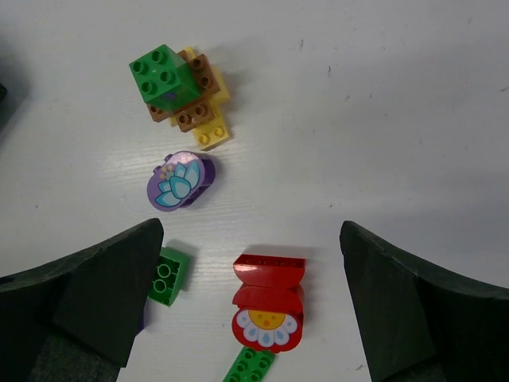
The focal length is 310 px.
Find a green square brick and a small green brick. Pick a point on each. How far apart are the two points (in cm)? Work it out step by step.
Green square brick: pixel (163, 77), depth ≈ 22.2 cm
Small green brick: pixel (172, 266), depth ≈ 30.1 cm
Difference across the image ≈ 15.5 cm
Depth difference = 30.1 - 22.2 = 7.9 cm
Total distance = √(difference across the image² + depth difference²) = √(15.5² + 7.9²) = 17.4 cm
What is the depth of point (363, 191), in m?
0.285
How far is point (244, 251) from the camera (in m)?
0.307
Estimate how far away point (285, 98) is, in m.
0.292
